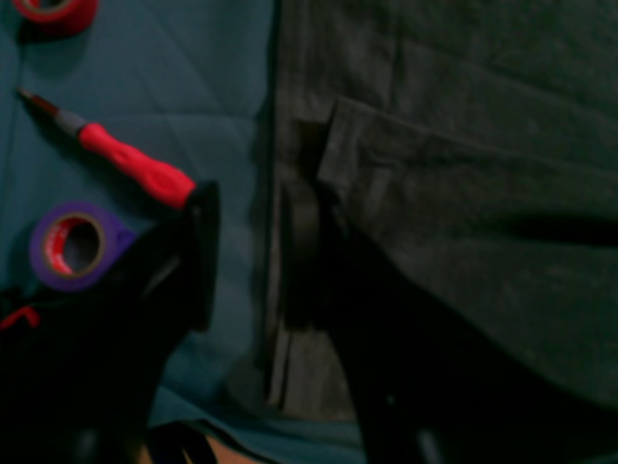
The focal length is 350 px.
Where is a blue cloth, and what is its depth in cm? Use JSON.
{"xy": [161, 75], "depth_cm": 21.9}
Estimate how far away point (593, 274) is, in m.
0.179
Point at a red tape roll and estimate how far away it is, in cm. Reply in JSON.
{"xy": [62, 20], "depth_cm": 21.5}
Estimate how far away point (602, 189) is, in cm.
17.6
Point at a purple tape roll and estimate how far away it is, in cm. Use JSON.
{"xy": [76, 214], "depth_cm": 19.5}
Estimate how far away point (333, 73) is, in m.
0.203
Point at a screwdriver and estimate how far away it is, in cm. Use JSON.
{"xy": [167, 184], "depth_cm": 19.4}
